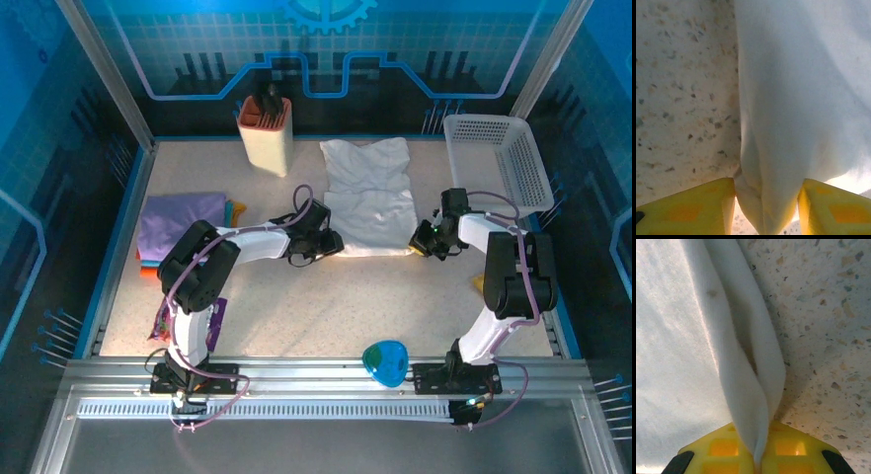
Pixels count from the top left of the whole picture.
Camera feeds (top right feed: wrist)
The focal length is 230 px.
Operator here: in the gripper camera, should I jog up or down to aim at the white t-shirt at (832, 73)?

up

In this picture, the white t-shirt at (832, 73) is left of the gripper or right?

right

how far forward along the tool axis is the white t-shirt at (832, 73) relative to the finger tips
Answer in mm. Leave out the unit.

43

